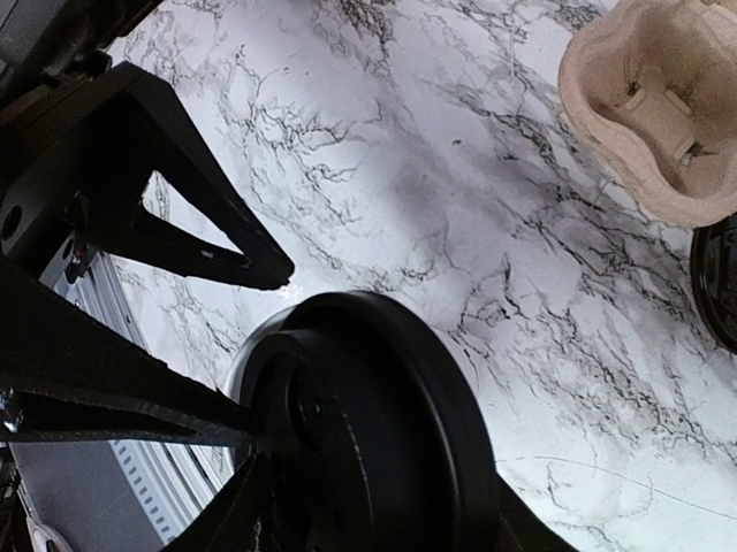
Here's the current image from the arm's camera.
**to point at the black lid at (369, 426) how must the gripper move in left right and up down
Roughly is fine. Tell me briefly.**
Move 0 cm right and 3 cm up.

